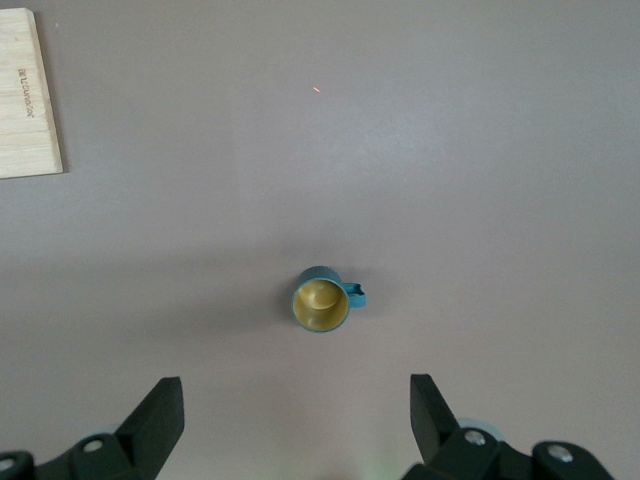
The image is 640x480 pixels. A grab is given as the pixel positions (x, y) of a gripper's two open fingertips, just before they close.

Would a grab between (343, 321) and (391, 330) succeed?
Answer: No

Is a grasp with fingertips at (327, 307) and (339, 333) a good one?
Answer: Yes

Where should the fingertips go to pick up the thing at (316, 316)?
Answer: [[327, 293], [354, 276]]

